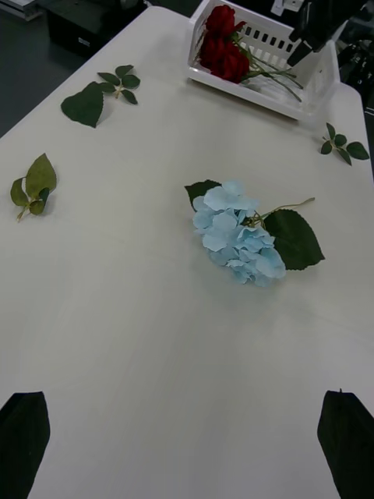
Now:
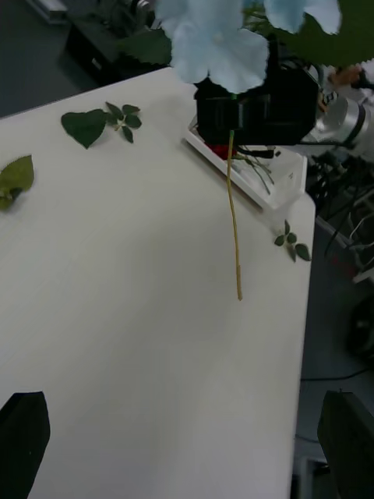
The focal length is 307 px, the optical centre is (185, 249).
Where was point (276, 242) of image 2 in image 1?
[322, 152]
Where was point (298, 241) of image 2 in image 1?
[348, 141]
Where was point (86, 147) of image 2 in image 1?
[94, 126]
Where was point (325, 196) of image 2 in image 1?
[369, 77]
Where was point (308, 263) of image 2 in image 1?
[367, 161]
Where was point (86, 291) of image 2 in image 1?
[138, 263]
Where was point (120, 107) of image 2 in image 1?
[113, 72]
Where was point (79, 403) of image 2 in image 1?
[165, 365]
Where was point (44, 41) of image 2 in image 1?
[30, 42]
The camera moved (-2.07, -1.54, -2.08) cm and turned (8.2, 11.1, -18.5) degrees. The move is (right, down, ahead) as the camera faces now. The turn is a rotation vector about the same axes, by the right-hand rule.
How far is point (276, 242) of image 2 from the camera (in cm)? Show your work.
In image 1: (322, 152)
Lens distortion: small
With the camera's turn undone = (322, 152) rotated by (-8.2, -11.1, 18.5) degrees = (268, 237)
Parallax in x = 268 − 276 = -8 px, too small to triangulate
Depth by eye ≈ 82.4 cm
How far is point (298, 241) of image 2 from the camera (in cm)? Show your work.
In image 1: (348, 141)
Lens distortion: small
With the camera's turn undone = (348, 141) rotated by (-8.2, -11.1, 18.5) degrees = (291, 236)
Parallax in x = 291 − 298 = -7 px, too small to triangulate
Depth by eye ≈ 90.9 cm
